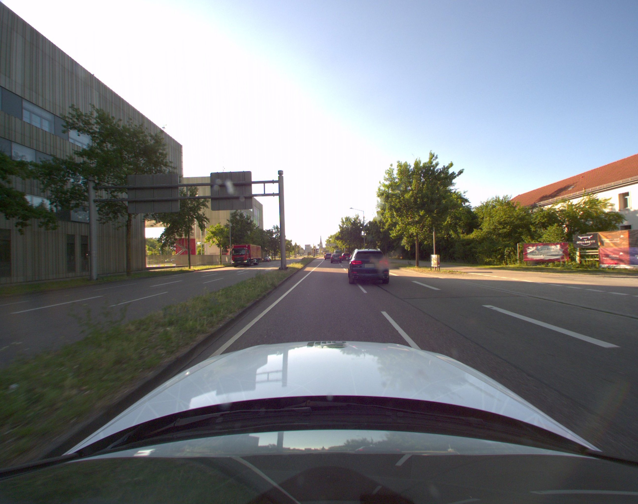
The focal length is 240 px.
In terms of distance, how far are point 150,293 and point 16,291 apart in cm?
934

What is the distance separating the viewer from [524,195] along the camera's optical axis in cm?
4754

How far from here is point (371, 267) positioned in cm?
1064

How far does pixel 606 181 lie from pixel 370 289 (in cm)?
3816

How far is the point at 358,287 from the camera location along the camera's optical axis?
10.6 metres

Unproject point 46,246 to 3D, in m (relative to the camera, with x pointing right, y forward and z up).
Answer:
(-24.43, 21.04, 0.38)

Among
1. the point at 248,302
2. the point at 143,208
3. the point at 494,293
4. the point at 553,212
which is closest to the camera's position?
the point at 248,302

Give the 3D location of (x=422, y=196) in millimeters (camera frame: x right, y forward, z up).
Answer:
(7751, 18711, 4174)

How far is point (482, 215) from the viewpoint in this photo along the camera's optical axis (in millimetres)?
27641

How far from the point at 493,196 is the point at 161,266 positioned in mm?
44908

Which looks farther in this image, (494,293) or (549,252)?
(549,252)

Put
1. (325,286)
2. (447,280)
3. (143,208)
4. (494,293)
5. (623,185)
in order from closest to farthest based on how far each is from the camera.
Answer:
(494,293), (325,286), (447,280), (143,208), (623,185)

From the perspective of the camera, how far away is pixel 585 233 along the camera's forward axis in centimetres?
1741

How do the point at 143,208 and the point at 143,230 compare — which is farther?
the point at 143,230

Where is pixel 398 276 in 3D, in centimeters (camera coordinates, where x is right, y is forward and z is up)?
(479, 1518, -165)

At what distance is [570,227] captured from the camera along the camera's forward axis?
22150 mm

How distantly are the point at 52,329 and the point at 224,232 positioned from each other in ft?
129

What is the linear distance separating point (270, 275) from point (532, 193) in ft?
179

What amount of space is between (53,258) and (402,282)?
30024 millimetres

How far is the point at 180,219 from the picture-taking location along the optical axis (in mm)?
30036

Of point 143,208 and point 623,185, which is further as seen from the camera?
point 623,185

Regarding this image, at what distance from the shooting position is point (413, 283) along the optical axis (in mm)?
11843

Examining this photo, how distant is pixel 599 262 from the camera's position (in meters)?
16.8
